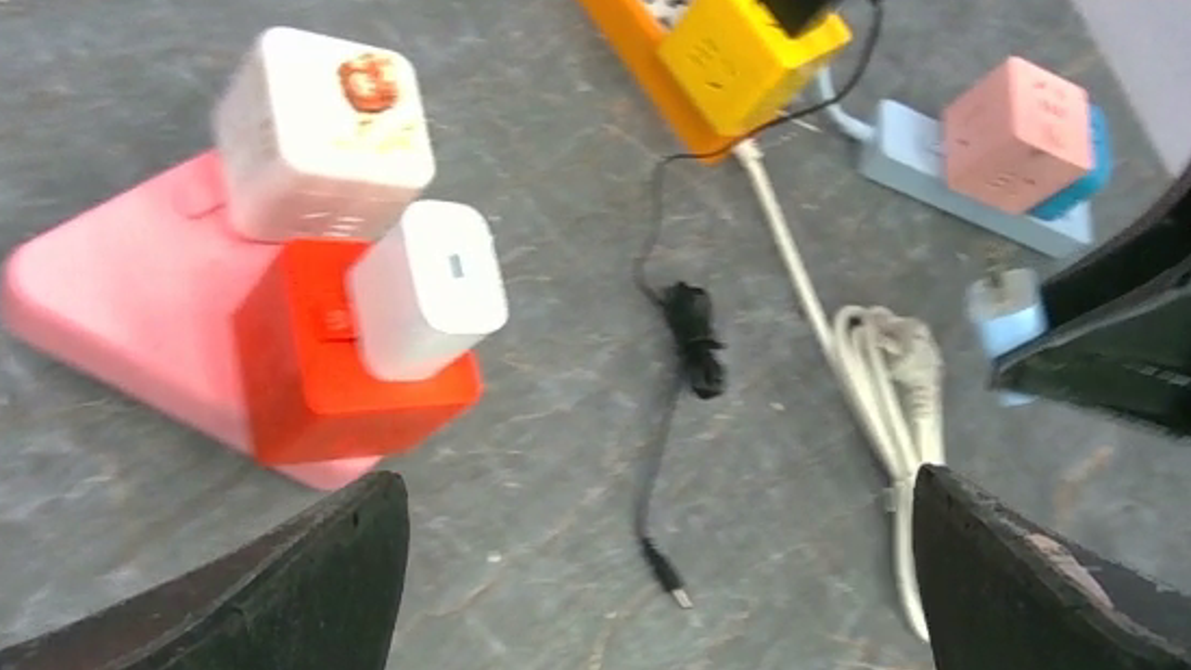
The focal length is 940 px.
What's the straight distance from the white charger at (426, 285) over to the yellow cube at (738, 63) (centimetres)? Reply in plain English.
The segment joining the white charger at (426, 285) and the yellow cube at (738, 63) has a length of 24.0 centimetres.
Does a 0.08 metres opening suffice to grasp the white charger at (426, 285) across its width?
yes
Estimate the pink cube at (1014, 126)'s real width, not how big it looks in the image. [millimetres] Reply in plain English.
In reality, the pink cube at (1014, 126) is 91 millimetres wide.
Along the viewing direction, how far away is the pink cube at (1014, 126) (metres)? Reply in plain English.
In camera coordinates, the pink cube at (1014, 126) has a depth of 0.512 metres.
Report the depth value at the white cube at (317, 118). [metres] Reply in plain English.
The estimated depth of the white cube at (317, 118) from the camera is 0.314 metres.
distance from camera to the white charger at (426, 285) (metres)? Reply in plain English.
The depth of the white charger at (426, 285) is 0.269 metres.
